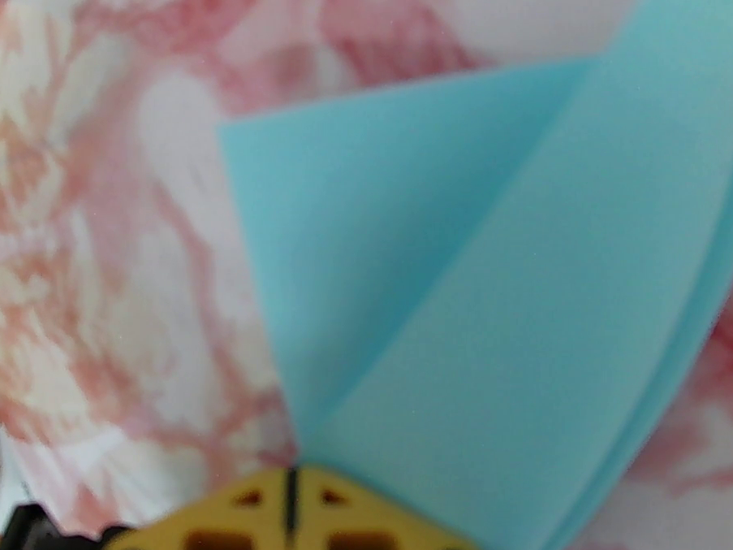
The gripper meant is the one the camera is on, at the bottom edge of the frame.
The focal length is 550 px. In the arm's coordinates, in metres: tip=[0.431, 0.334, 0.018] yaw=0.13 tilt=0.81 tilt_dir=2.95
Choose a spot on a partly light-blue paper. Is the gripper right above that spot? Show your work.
Partly light-blue paper: at (495, 266)
Where the gripper would land: (367, 466)
Error right in the picture ≈ 0.028 m
Error up in the picture ≈ 0.051 m
Picture right, in the arm's axes = (cos(yaw), sin(yaw)) = (cos(0.13), sin(0.13)) = (0.992, 0.130)
Picture up, in the arm's axes = (-sin(yaw), cos(yaw)) = (-0.130, 0.992)
Move = error right * picture right + error up * picture up = 0.028 * (0.992, 0.130) + 0.051 * (-0.130, 0.992) = (0.021, 0.054) m
Goal = tip + move = (0.431, 0.334) + (0.021, 0.054) = (0.452, 0.388) m
Length of the move = sqrt(0.021^2 + 0.054^2) = 0.058 m
Lined up (within 0.02 m)? 0.058 >= 0.02, so no
